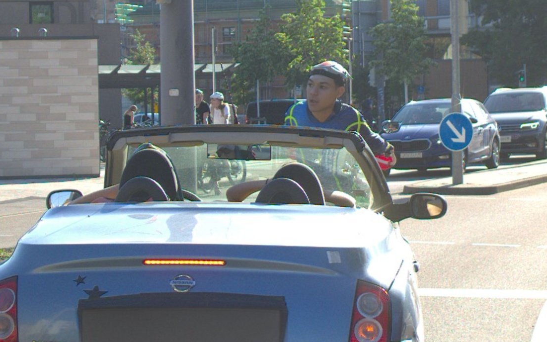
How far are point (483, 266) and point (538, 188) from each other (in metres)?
11.9

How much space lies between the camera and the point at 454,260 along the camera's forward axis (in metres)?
16.1

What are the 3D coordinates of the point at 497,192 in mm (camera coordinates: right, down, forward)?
(3399, 324, 25917)

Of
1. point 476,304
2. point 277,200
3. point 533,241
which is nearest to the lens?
point 277,200

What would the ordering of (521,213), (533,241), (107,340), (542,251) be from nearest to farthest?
(107,340) → (542,251) → (533,241) → (521,213)

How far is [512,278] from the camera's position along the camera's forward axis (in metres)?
14.7

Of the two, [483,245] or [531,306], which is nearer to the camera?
[531,306]

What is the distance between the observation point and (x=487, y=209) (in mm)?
23089

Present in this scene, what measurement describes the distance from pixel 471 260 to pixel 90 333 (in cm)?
1042

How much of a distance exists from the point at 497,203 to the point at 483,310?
11823mm

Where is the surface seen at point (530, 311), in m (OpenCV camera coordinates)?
(1.85, 1.01, 12.32)

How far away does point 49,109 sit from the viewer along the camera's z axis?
34.6 m

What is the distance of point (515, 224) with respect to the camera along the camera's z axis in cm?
2060

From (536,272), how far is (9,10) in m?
58.6

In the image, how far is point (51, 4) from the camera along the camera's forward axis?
237ft

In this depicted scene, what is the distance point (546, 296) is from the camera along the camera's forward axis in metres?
13.4

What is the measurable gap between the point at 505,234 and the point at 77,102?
1713 cm

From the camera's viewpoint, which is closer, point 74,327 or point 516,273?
point 74,327

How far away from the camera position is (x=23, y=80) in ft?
113

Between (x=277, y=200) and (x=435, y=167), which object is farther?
(x=435, y=167)

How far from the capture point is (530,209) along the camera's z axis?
2310 cm

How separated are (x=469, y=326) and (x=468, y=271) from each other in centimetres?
353

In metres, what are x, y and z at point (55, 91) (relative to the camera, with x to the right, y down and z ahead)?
(-4.43, -1.61, 34.57)
